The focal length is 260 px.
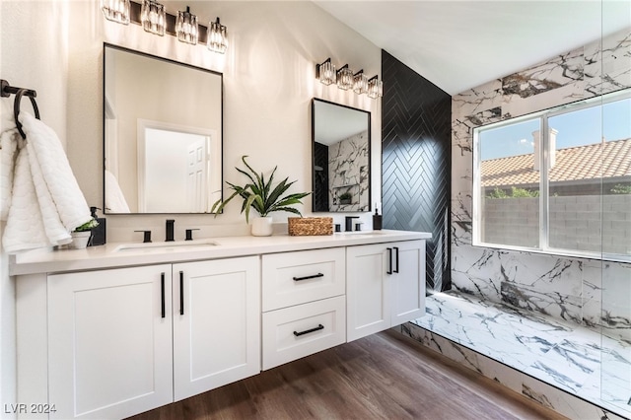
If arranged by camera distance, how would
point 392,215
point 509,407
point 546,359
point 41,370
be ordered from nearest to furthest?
point 41,370 → point 509,407 → point 546,359 → point 392,215

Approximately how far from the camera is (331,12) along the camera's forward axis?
2.19m

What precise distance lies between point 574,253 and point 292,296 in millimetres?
2521

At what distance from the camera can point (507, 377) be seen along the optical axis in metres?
1.59

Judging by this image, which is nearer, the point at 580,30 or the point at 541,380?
the point at 541,380

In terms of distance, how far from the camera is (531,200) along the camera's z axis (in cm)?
255

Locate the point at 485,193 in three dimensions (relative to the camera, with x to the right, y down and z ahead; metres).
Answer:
(1.92, -0.18, 2.90)

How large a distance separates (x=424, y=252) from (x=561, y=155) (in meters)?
1.67

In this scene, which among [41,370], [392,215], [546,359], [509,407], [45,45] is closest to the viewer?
[41,370]

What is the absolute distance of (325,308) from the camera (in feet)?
4.88

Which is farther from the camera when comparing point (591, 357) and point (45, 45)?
point (591, 357)

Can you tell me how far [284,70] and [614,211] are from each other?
2.45 m

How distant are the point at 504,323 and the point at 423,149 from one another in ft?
5.97

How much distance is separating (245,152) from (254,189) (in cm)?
28

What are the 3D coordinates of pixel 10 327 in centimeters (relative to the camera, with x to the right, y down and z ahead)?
(-98, 38, 83)

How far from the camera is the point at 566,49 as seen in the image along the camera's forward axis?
2203 millimetres

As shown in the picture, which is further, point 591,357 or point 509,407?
point 591,357

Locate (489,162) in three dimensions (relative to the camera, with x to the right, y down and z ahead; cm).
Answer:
(194, -53, 287)

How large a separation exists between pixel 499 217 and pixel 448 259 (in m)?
0.72

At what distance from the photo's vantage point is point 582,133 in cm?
221

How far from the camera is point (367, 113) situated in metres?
2.39

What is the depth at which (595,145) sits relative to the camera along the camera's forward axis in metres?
2.11

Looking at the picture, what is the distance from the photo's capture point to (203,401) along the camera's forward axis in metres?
1.42
